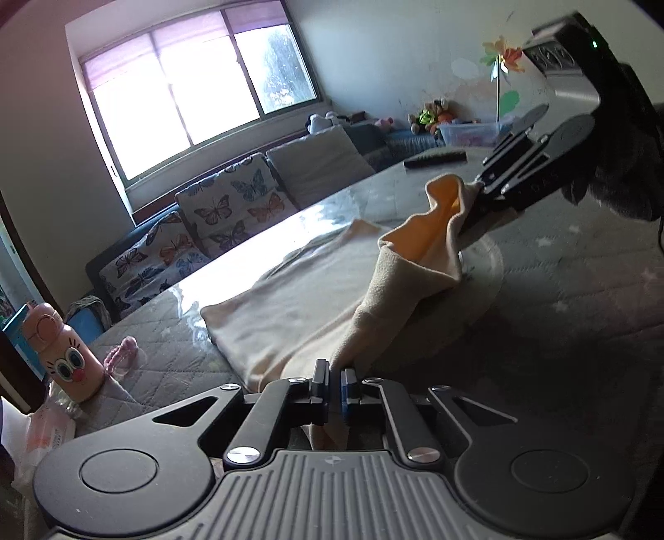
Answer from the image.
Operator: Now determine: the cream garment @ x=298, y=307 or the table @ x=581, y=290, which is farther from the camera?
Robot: cream garment
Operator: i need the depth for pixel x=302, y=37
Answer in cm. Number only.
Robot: 231.2
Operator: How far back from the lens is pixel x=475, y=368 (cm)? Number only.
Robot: 21.0
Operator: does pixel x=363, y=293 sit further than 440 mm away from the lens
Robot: no
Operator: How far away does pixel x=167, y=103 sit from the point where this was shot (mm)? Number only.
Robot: 2027
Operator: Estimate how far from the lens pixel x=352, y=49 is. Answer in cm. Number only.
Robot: 201.9
